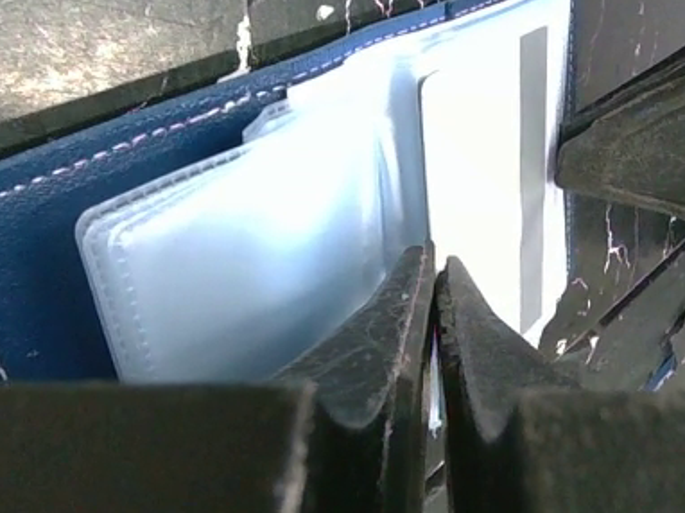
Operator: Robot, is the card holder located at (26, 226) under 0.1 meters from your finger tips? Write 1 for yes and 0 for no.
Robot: 1
